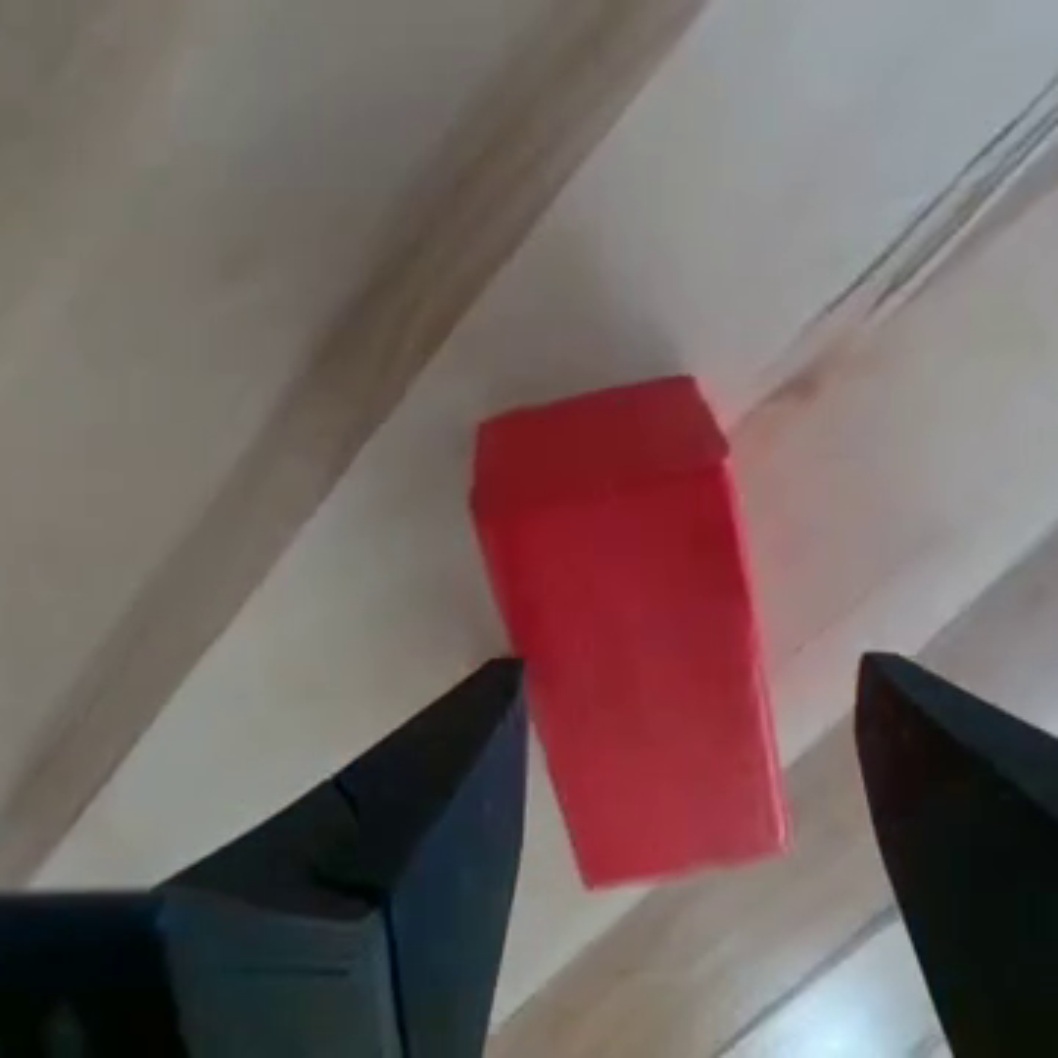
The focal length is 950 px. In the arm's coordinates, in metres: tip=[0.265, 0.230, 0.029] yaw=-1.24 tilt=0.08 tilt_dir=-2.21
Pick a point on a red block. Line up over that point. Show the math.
Red block: at (603, 501)
Where the gripper would land: (693, 671)
Gap right in the image ≈ -0.012 m
Gap up in the image ≈ 0.022 m
Image right, in the arm's axes = (cos(yaw), sin(yaw)) = (cos(-1.24), sin(-1.24)) = (0.325, -0.946)
Image up, in the arm's axes = (-sin(yaw), cos(yaw)) = (0.946, 0.325)
Move = gap right × image right + gap up × image up = -0.012 × (0.325, -0.946) + 0.022 × (0.946, 0.325) = (0.017, 0.019) m
Target = tip + move = (0.265, 0.230) + (0.017, 0.019) = (0.282, 0.249) m
Distance to move = √(0.017² + 0.019²) = 0.025 m
Lined up before the move (within 0.02 m)? 0.025 ≥ 0.02, so no
